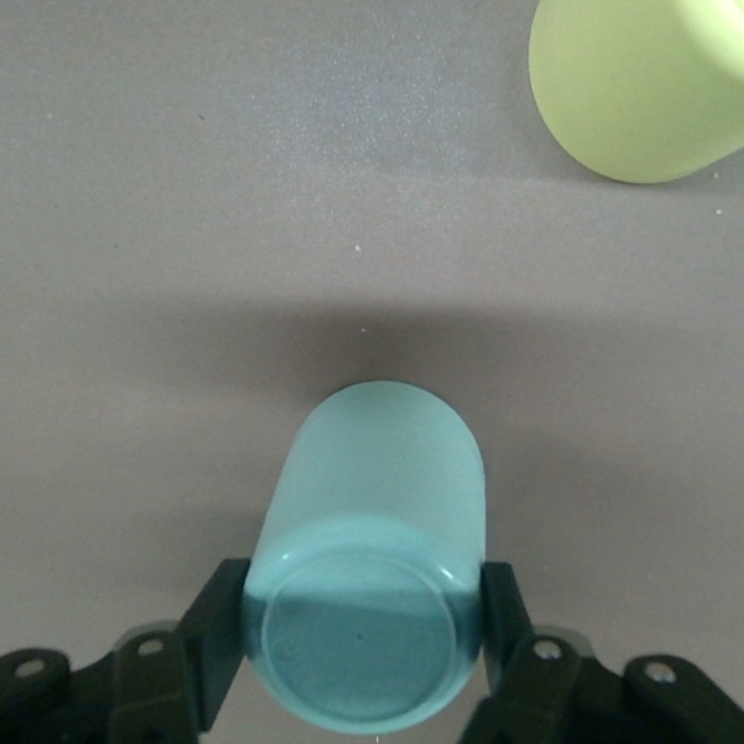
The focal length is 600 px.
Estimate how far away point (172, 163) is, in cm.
18.9
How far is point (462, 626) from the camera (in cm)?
12.8
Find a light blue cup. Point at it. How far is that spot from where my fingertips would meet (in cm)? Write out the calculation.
Where the fingertips would meet: at (370, 592), depth ≈ 16.4 cm
Light blue cup: at (363, 626), depth ≈ 12.8 cm
Ahead = object depth - fingertip depth = 12.8 - 16.4 = -3.6 cm
Right of the fingertips ≈ 0.1 cm
Down from the fingertips ≈ -0.6 cm
Straight-line distance = sqrt(ahead^2 + right^2 + down^2) = sqrt((-3.6)^2 + 0.1^2 + (-0.6)^2) = 3.7 cm
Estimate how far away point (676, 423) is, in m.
0.206
